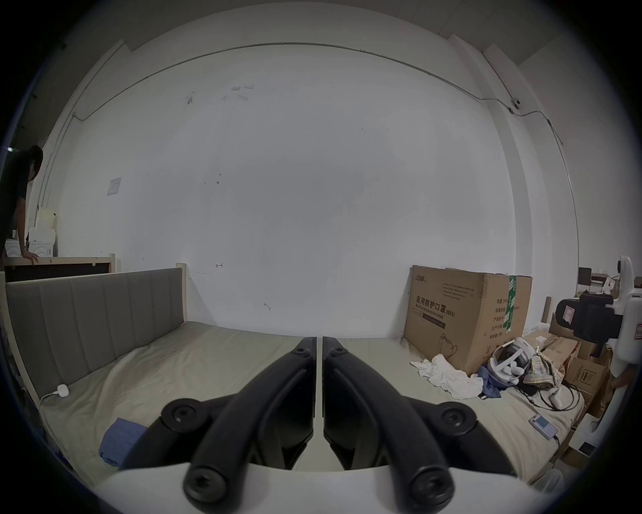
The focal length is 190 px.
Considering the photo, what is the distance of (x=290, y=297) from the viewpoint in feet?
3.720

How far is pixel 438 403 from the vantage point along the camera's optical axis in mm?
470

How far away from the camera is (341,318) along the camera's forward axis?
1157 millimetres

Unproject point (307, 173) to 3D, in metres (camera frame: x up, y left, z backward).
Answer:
(0.536, 0.085, -1.138)

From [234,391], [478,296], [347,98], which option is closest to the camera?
[234,391]

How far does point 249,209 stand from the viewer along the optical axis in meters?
1.113

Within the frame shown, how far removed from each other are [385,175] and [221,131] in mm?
1249

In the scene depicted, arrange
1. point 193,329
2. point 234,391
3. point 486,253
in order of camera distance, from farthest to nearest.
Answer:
1. point 486,253
2. point 193,329
3. point 234,391

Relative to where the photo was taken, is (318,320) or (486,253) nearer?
(318,320)

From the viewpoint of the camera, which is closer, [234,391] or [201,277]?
[234,391]

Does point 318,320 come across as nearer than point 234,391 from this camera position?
No

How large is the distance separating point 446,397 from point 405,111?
190.7cm

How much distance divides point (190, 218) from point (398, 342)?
5.226 ft

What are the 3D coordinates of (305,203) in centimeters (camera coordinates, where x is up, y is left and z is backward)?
(33.4, 9.8, -113.9)

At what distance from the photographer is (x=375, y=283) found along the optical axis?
1177 millimetres

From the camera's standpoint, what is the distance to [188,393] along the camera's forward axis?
0.424m

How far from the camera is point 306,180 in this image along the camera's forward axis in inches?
44.81

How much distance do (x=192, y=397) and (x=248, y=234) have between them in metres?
0.922

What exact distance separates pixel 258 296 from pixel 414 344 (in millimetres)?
1022

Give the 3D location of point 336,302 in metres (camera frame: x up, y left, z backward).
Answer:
(-0.274, -0.094, -1.155)

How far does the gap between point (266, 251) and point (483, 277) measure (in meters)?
1.127

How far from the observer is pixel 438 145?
1214 mm

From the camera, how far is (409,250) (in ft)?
3.925
